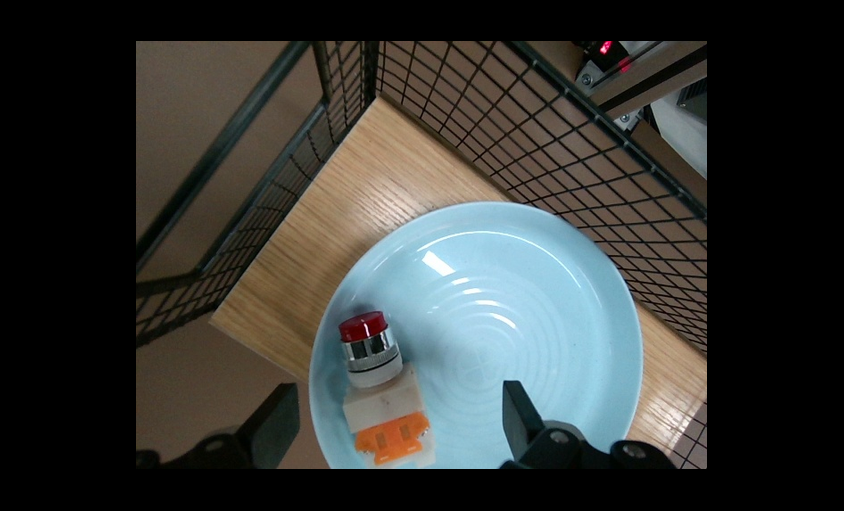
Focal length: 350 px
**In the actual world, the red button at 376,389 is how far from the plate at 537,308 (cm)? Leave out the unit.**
10.4

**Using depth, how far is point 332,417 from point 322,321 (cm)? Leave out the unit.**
5.0

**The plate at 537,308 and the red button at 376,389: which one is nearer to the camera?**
red button

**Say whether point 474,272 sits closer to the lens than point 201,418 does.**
yes

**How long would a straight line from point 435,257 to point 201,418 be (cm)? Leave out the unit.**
30.7

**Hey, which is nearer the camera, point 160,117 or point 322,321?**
point 322,321

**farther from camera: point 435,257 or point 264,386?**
point 264,386

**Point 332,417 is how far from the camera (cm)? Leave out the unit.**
17.2

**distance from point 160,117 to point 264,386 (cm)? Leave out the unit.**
26.9

